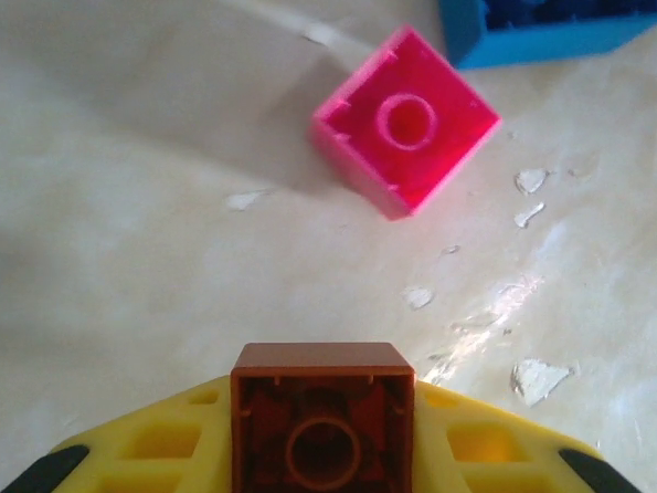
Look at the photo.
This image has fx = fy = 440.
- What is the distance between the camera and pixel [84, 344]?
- 11.1 cm
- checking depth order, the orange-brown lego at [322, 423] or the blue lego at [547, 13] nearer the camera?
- The orange-brown lego
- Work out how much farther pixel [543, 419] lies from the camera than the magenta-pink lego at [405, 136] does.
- 2.2 cm
